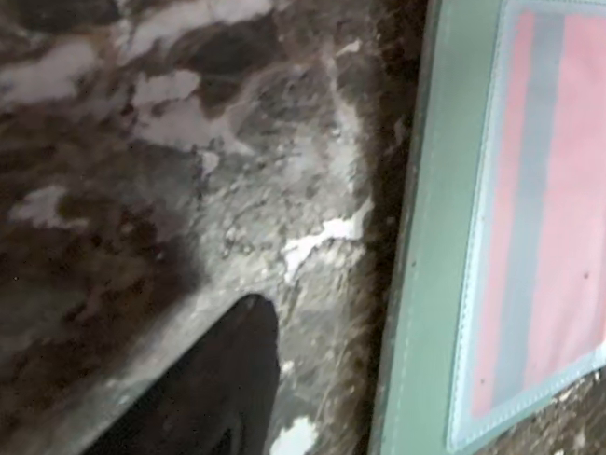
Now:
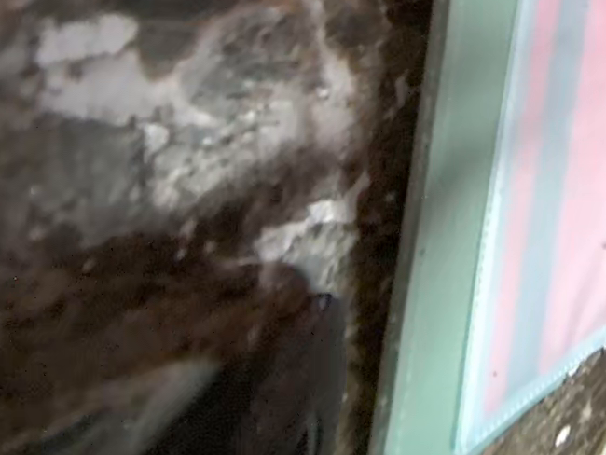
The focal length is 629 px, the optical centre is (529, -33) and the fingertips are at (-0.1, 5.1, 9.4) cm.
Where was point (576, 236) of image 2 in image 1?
[557, 264]
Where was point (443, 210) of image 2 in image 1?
[430, 232]
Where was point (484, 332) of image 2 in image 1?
[471, 343]
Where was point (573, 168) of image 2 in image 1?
[551, 203]
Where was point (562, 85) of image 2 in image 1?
[538, 129]
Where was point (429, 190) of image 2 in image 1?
[418, 215]
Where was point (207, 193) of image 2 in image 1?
[246, 207]
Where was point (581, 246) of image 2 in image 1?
[562, 274]
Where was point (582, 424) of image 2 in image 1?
[576, 451]
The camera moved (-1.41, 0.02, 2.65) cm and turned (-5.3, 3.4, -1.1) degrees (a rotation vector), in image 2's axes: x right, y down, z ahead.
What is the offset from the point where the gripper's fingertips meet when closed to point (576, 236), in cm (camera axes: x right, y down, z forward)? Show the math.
Match in image 1: (557, 264)
Lens distortion: small
With the camera's turn undone = (557, 264) rotated by (5.3, -3.4, 1.1) degrees = (514, 196)
Shift in x = 514 - 576 = -62 px
Pixels from centre = 514 - 529 = -15 px
Depth = (focal length * move right - pixels from centre * move ahead) / shift = (629 * (-1.41) - (-15) * 2.65) / (-62) = (-886.89 - (-39.75)) / (-62) = -847.14 / (-62) = 13.7 cm
Right of the camera ~ 1.0 cm
Down from the camera ~ 5.5 cm
Offset = (right, down, depth) - fingertips = (1.0, 5.5, 13.7) - (-0.1, 5.1, 9.4) = (1.1, 0.4, 4.3) cm
Is that point where the fingertips would close? no
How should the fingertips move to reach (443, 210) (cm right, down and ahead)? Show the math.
Match in image 1: (430, 232)
Lens distortion: small
With the camera's turn undone = (430, 232) rotated by (5.3, -3.4, 1.1) degrees = (391, 166)
Shift in x = 391 - 443 = -52 px
Pixels from centre = 391 - 529 = -138 px
Depth = (focal length * move right - pixels from centre * move ahead) / shift = (629 * (-1.41) - (-138) * 2.65) / (-52) = (-886.89 - (-365.7)) / (-52) = -521.19 / (-52) = 10.0 cm
Right of the camera ~ -1.4 cm
Down from the camera ~ 3.6 cm
Offset = (right, down, depth) - fingertips = (-1.4, 3.6, 10.0) - (-0.1, 5.1, 9.4) = (-1.3, -1.5, 0.6) cm
Is that point where the fingertips would close? maybe
